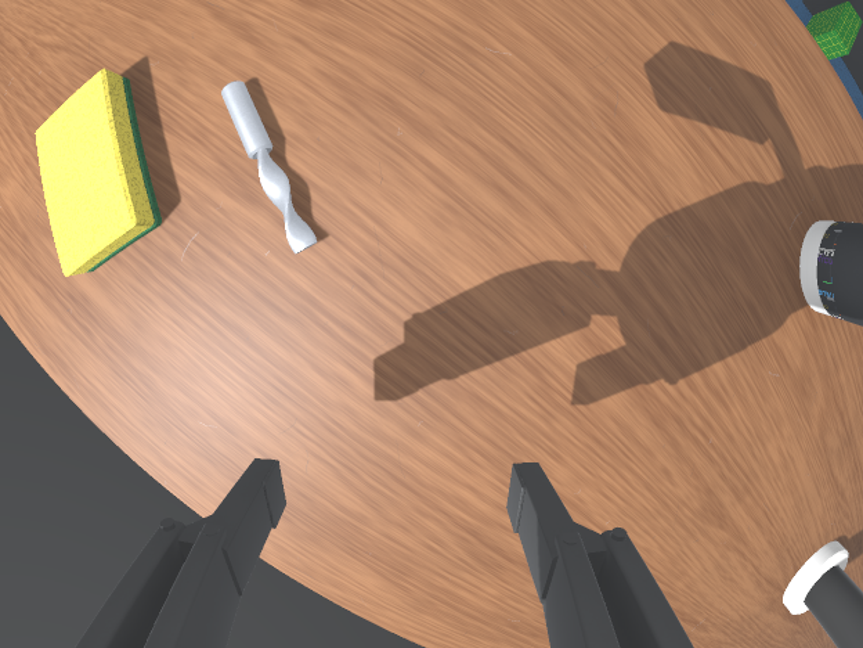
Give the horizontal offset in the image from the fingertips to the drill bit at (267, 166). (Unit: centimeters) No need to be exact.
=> 6 cm left
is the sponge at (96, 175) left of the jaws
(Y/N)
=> Y
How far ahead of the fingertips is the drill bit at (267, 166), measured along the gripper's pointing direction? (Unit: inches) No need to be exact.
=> 2 in
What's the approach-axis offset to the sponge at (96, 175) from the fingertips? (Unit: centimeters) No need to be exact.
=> 4 cm
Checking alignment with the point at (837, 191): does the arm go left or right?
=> right
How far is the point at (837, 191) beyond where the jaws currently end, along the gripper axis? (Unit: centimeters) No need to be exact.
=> 5 cm
